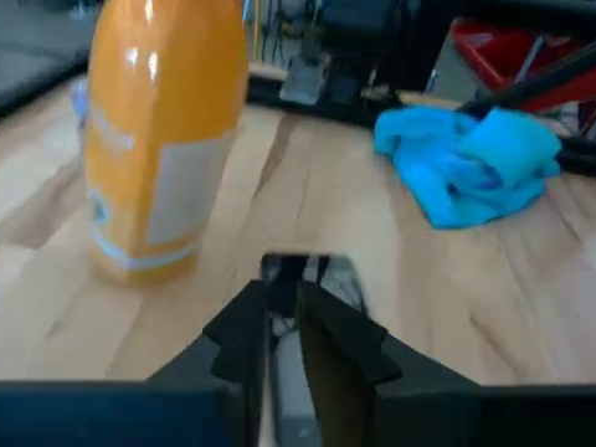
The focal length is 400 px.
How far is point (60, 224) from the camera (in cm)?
32.7
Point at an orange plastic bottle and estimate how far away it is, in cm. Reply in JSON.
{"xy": [164, 130], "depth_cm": 20.4}
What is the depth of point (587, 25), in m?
0.74
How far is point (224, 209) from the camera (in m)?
0.37
